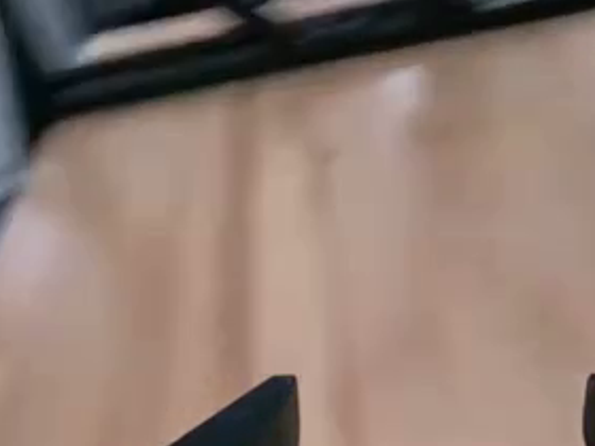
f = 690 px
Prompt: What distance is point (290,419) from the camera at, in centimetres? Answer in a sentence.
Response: The distance from the camera to point (290,419) is 9.3 centimetres.

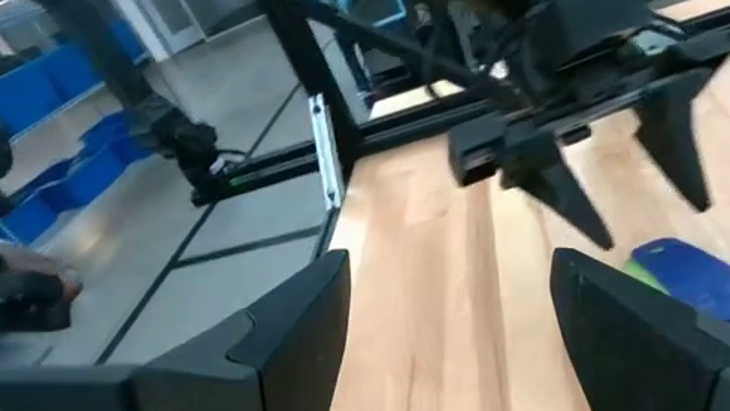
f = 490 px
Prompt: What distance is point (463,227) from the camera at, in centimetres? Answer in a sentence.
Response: The distance from the camera to point (463,227) is 45.7 centimetres.

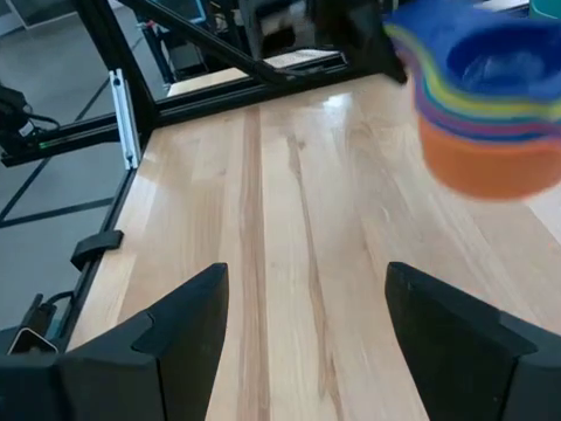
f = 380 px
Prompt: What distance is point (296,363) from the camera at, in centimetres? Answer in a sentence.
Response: The distance from the camera to point (296,363) is 26.6 centimetres.

